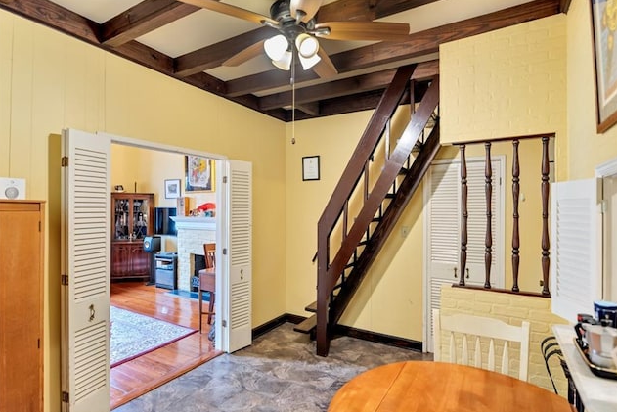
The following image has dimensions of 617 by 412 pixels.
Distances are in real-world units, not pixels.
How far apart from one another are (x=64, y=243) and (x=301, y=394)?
2166 mm

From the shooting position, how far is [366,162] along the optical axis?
9.97 ft

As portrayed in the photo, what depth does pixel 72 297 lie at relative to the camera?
2.13 meters

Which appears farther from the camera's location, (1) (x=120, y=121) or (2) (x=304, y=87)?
(2) (x=304, y=87)

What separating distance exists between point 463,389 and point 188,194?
594cm

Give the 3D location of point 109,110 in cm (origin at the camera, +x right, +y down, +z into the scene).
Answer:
(-157, -75, 247)

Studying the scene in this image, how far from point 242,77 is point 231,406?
306cm

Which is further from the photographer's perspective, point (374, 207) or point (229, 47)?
point (374, 207)

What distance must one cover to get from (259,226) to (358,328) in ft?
5.79

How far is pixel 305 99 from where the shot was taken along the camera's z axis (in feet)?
11.5

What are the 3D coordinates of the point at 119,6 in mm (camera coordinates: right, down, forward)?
(-1285, -1358, 2131)

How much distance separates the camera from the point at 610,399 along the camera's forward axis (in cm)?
97

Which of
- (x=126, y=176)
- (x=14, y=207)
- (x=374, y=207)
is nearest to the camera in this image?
(x=14, y=207)

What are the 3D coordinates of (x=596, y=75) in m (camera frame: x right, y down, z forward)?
(1.30, -0.58, 1.40)

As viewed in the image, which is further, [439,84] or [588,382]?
[439,84]

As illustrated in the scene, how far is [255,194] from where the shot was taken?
3.94 meters

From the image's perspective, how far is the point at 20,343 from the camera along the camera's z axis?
1.80 m

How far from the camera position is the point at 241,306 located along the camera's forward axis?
358 cm

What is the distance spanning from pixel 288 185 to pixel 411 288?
208cm

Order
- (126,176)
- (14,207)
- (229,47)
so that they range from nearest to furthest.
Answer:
(14,207) → (229,47) → (126,176)

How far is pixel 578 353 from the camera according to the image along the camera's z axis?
1.24 meters

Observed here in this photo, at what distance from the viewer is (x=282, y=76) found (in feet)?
10.0

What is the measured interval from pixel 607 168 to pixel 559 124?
872 millimetres
